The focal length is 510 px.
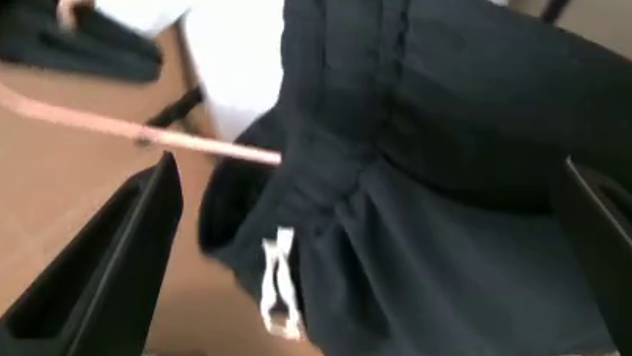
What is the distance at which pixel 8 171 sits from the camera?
1306mm

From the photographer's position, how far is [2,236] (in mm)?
1244

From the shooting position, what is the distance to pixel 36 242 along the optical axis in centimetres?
124.0

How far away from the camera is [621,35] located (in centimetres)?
65.6

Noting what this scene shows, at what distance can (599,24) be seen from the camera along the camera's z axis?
669 mm

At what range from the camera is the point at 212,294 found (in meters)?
1.237

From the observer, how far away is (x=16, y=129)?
4.456 ft

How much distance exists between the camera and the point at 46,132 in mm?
1359
